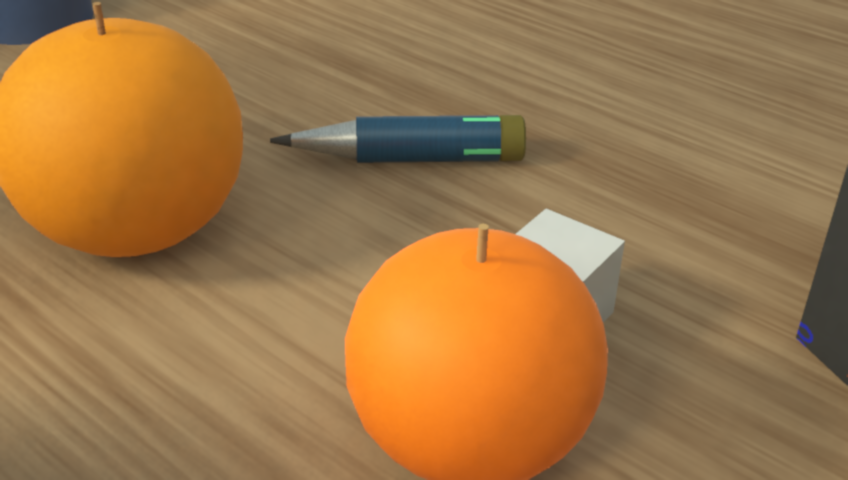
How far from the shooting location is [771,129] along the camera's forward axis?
44.8 centimetres

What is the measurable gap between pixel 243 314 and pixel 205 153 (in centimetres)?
5.3

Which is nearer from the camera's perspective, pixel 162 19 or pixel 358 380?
pixel 358 380

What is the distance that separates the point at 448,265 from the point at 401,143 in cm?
15.5

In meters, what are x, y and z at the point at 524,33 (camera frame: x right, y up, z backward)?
(0.050, 0.102, -0.522)

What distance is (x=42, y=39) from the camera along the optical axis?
0.342 metres

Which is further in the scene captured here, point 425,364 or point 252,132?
point 252,132

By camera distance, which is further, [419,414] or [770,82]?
[770,82]

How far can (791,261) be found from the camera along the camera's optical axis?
372mm

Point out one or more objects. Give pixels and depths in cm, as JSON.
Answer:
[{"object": "marker", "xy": [417, 139], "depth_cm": 40.9}]

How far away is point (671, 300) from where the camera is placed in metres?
0.353

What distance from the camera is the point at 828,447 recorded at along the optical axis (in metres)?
0.300

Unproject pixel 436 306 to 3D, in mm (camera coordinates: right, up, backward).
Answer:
(3, -16, -253)

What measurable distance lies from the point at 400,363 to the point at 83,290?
0.147 m

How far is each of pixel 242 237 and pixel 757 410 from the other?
18.4cm

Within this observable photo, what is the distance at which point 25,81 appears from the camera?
0.325 meters

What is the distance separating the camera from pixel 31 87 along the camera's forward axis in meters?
0.323

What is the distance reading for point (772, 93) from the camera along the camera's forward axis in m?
0.475
